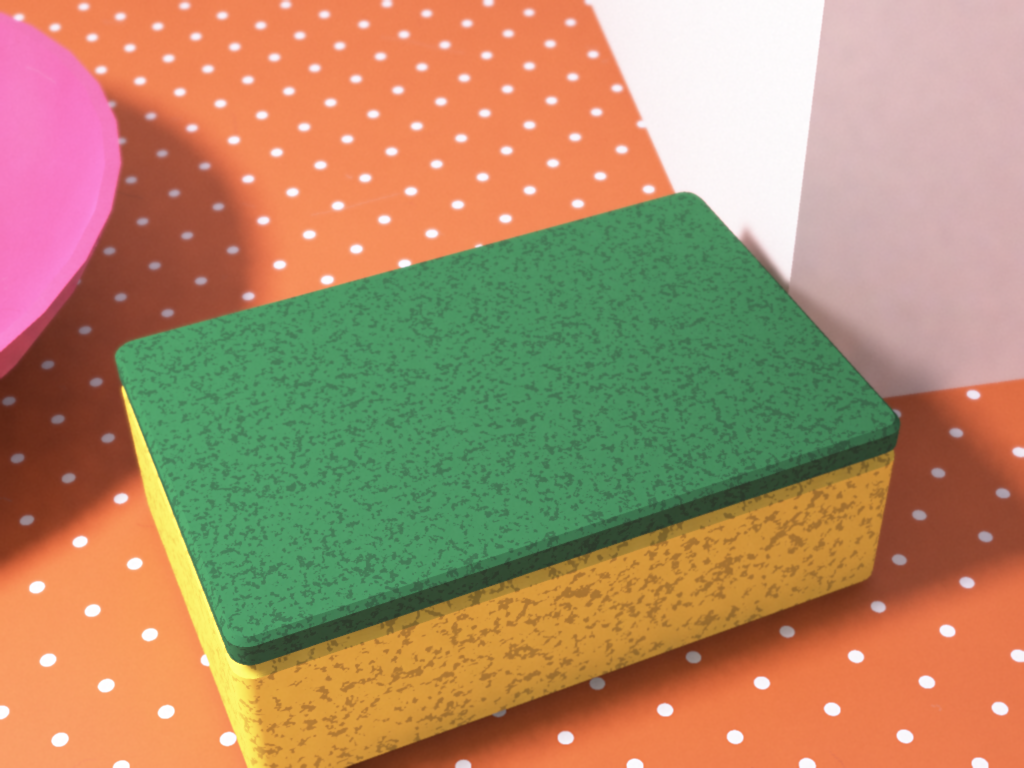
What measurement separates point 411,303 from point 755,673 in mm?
85

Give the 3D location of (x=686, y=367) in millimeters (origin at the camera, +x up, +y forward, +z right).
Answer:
(3, 275, 29)

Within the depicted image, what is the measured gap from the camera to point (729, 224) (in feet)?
1.099

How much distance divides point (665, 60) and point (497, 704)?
0.540 ft

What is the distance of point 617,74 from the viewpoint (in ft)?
1.359

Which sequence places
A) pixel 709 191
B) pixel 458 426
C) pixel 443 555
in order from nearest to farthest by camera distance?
pixel 443 555, pixel 458 426, pixel 709 191

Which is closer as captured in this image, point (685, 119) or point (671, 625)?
point (671, 625)

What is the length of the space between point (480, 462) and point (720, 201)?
0.106 meters

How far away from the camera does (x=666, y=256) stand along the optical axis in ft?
0.975

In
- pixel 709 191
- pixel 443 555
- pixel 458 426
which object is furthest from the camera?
pixel 709 191

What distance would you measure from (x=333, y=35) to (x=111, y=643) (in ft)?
0.661

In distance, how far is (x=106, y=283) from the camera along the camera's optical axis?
0.354 m

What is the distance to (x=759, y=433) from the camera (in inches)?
10.34

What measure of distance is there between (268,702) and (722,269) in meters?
0.111

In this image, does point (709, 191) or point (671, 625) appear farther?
point (709, 191)

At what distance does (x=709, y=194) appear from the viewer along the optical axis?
347mm

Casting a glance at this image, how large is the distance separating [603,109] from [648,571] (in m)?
0.171

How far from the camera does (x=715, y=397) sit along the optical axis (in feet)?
0.883

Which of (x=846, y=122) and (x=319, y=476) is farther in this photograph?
(x=846, y=122)

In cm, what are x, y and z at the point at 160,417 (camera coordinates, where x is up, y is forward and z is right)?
(-0.5, 26.7, -5.6)

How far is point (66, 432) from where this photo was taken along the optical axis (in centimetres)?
32.0

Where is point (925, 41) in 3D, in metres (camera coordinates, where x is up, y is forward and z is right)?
(0.056, 0.271, 0.067)

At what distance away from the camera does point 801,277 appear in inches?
11.81
